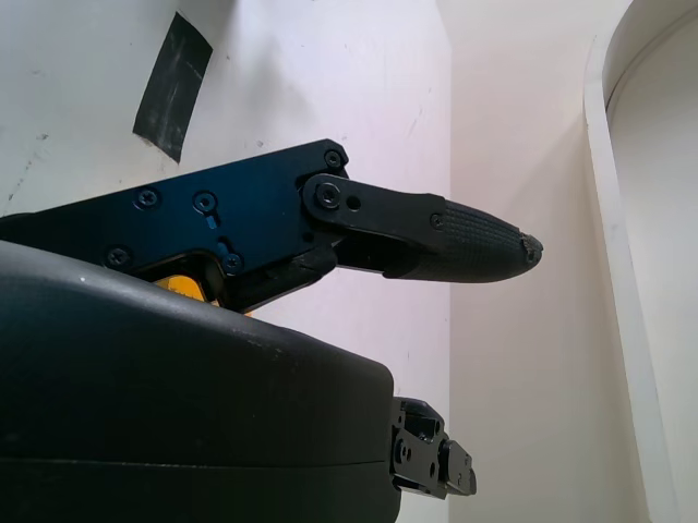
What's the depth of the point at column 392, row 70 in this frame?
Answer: 0.563 m.
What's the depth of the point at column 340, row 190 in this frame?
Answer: 0.093 m.
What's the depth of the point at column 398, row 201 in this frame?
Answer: 0.098 m.
